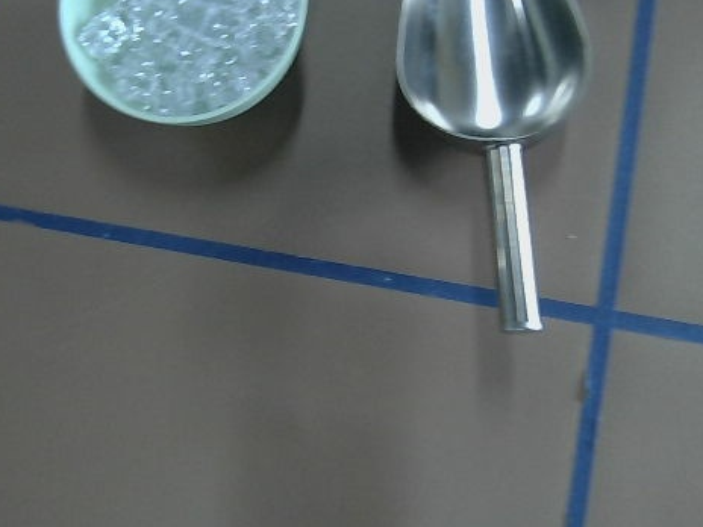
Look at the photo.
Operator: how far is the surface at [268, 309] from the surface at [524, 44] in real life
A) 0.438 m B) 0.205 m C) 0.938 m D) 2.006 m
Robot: B
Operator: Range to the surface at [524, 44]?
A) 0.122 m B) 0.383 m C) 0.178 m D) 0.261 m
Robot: B
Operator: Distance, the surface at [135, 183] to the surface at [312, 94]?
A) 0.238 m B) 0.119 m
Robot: B
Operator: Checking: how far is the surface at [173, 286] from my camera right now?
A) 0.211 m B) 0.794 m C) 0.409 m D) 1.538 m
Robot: C
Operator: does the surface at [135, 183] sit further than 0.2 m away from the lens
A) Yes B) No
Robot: A
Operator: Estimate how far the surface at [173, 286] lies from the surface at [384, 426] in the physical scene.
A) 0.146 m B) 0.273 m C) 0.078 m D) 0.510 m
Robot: A
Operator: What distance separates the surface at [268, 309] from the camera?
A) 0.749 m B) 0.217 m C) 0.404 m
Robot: C
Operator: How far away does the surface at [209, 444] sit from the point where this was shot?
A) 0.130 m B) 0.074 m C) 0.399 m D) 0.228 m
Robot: C
